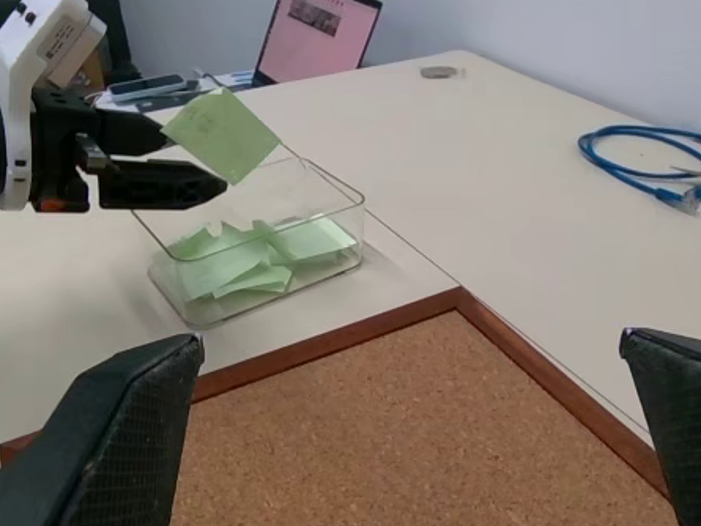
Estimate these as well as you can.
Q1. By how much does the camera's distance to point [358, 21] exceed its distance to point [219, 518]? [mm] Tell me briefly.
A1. Estimated 840 mm.

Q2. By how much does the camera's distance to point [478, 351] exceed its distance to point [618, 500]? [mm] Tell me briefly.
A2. Estimated 90 mm.

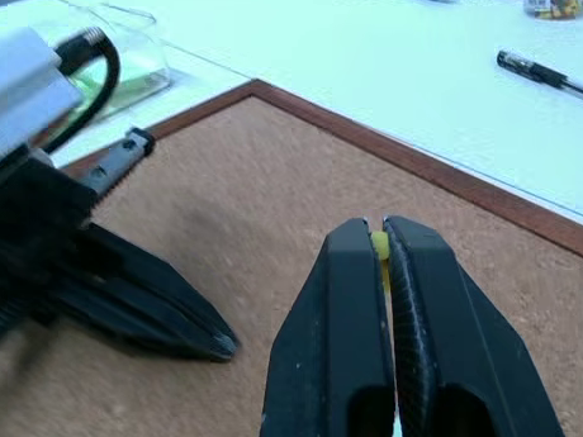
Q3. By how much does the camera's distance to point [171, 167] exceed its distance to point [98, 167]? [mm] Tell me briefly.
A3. Estimated 101 mm.

